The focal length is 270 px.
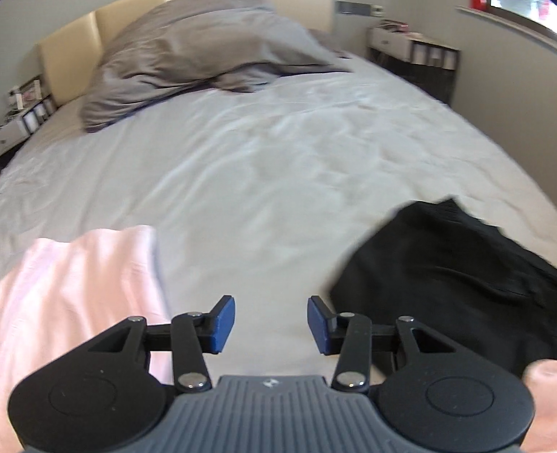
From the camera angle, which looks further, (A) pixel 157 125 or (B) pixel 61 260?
(A) pixel 157 125

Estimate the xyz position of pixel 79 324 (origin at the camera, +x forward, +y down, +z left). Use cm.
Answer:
(25.4, 12.0, 24.8)

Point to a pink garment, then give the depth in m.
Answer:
(74, 276), 0.309 m

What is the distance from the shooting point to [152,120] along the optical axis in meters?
0.698

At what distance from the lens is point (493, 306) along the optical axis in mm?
220

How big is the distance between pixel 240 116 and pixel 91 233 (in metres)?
0.436

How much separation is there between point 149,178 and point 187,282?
0.269 m

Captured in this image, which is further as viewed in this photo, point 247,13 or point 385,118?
point 247,13

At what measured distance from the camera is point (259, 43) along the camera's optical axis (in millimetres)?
754

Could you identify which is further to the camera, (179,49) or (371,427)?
(179,49)

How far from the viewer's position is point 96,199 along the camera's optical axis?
0.454m

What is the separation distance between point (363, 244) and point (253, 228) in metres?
0.147

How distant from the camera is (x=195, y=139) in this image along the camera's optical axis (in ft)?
1.850

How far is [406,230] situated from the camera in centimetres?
31.4

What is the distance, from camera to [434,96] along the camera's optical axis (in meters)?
1.390

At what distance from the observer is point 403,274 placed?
0.274 metres

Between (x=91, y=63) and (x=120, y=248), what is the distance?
1593mm

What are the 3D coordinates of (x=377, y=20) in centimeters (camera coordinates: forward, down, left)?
(138.9, -144.9, -69.2)
